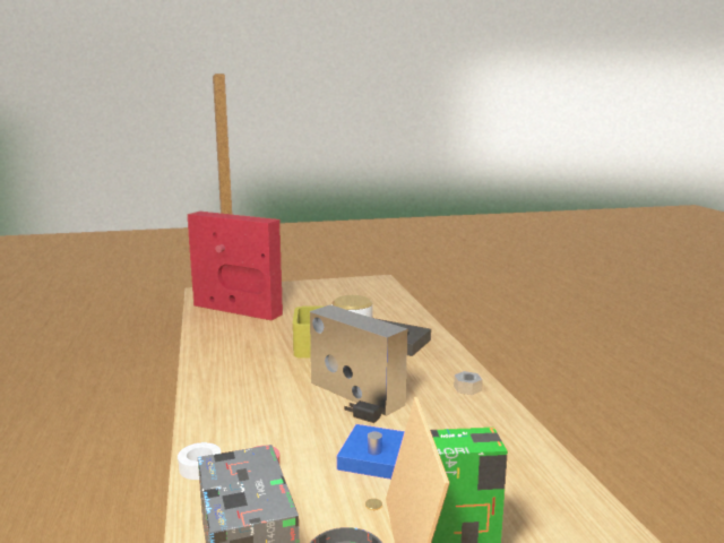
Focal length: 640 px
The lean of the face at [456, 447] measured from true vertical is 89°.
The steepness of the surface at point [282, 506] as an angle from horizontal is 0°.
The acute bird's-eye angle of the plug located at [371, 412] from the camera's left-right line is 30°.
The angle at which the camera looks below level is 16°.
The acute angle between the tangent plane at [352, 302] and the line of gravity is 88°.
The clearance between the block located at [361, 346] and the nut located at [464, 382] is 4 inches.
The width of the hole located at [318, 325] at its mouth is 1 inch.
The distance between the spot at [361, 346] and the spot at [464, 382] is 7 inches.
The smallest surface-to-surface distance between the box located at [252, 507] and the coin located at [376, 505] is 4 inches.
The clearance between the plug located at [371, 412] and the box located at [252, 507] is 9 inches.
